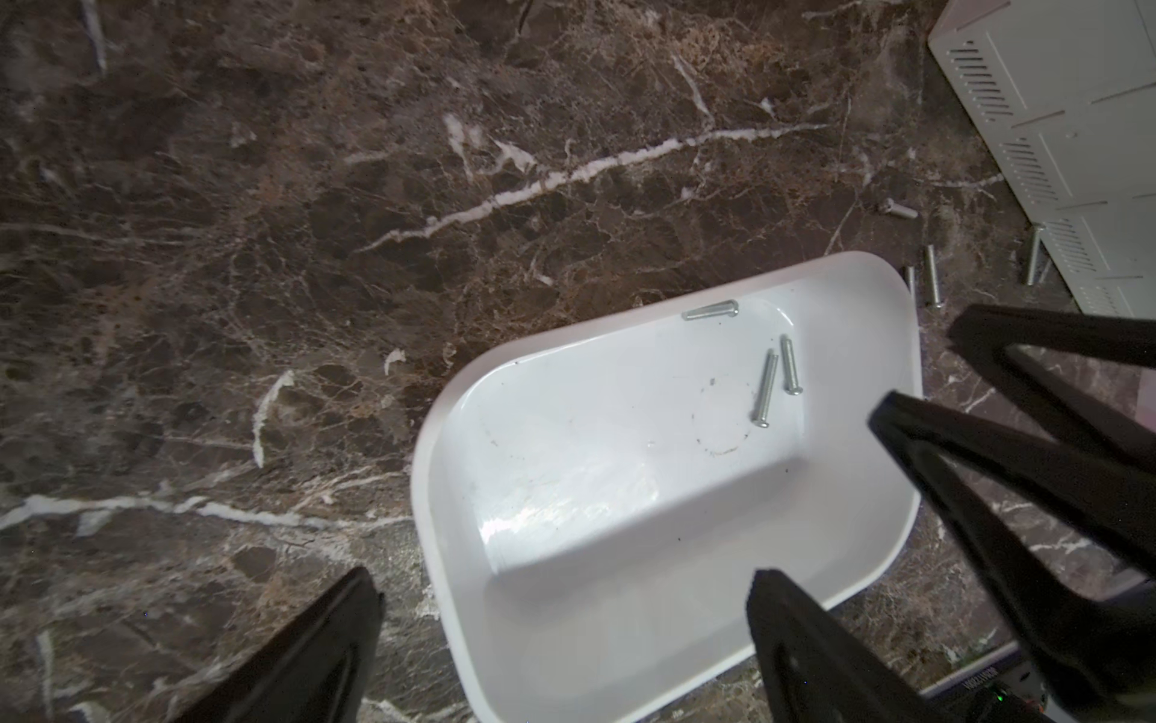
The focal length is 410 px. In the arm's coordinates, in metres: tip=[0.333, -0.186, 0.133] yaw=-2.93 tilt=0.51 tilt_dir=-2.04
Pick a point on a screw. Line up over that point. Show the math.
Screw: pixel (789, 347)
Going straight down, the gripper lands at: (488, 448)
Error right in the picture ~ 0.186 m
Error up in the picture ~ 0.044 m
Picture right, in the arm's axes = (cos(yaw), sin(yaw)) = (cos(-2.93), sin(-2.93)) = (-0.978, -0.210)
Picture up, in the arm's axes = (-sin(yaw), cos(yaw)) = (0.210, -0.978)
Move = error right * picture right + error up * picture up = 0.186 * (-0.978, -0.210) + 0.044 * (0.210, -0.978) = (-0.173, -0.082) m
Target = tip + move = (0.333, -0.186) + (-0.173, -0.082) = (0.160, -0.268) m
Length of the move = sqrt((-0.173)**2 + (-0.082)**2) = 0.191 m
Lined up to begin with (within 0.02 m)? 0.191 >= 0.02, so no
